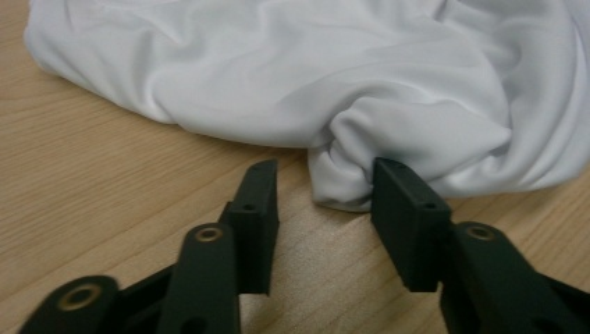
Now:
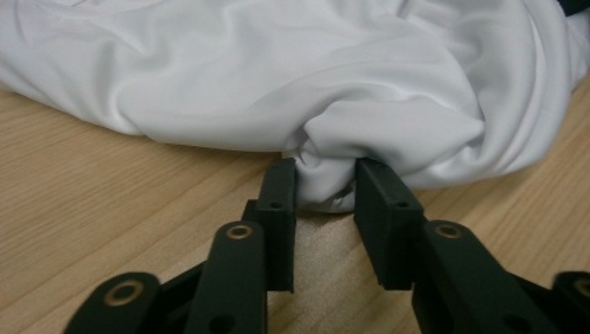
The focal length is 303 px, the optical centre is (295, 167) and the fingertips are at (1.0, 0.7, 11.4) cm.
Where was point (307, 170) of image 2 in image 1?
[333, 166]
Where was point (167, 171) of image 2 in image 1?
[198, 159]
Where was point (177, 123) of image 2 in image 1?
[210, 112]
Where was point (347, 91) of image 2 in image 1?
[372, 87]
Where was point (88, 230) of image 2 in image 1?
[121, 210]
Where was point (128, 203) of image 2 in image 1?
[159, 187]
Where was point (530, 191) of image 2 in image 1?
[567, 203]
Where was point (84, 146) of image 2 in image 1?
[120, 130]
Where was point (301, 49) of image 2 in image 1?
[336, 46]
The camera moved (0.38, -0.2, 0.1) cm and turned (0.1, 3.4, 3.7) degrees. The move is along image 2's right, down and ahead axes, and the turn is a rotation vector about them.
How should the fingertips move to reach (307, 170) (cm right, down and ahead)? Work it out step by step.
In image 1: (333, 166)
Lens distortion: small
With the camera's turn undone = (333, 166) rotated by (-0.1, -3.4, -3.7) degrees = (315, 165)
Disparity in x = 315 - 307 = 8 px, too small to triangulate
Depth ≈ 9.7 cm
Right of the camera = (x - centre x) × depth / focal length = (307 - 295) × 9.7 / 303 = 0.4 cm
Down from the camera = (y - centre y) × depth / focal length = (170 - 167) × 9.7 / 303 = 0.1 cm
From the fingertips = (right, down, depth) - fingertips = (0.4, 0.1, 9.7) - (1.0, 0.7, 11.4) = (-0.6, -0.6, -1.7) cm
Would closing now pinch that exact spot? maybe
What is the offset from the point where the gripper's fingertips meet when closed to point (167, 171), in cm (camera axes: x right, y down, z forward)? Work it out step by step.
In image 1: (198, 159)
Lens distortion: small
With the camera's turn undone = (198, 159) rotated by (-0.1, -3.4, -3.7) degrees = (177, 166)
Disparity in x = 177 - 167 = 10 px
Pixels from centre = 177 - 295 = -118 px
Depth = (focal length × move right - pixels from centre × move ahead) / disparity = (303 × 0.38 - (-118) × 0.1) / 10 = (115.14 - (-11.8)) / 10 = 126.94 / 10 = 12.7 cm
Right of the camera = (x - centre x) × depth / focal length = (167 - 295) × 12.7 / 303 = -5.4 cm
Down from the camera = (y - centre y) × depth / focal length = (171 - 167) × 12.7 / 303 = 0.2 cm
From the fingertips = (right, down, depth) - fingertips = (-5.4, 0.2, 12.7) - (1.0, 0.7, 11.4) = (-6.4, -0.5, 1.3) cm
Would closing now pinch that exact spot? no
